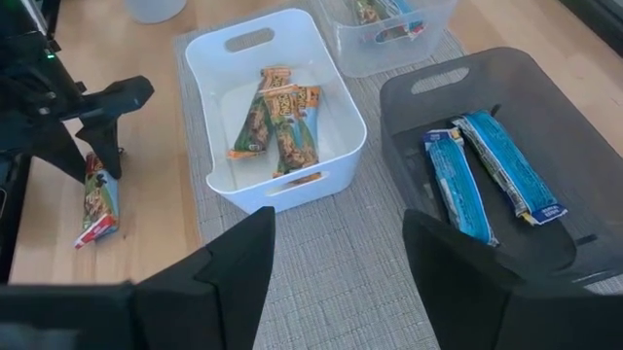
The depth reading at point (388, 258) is 288 millimetres.
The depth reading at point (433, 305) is 86 millimetres.
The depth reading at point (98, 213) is 323 millimetres.
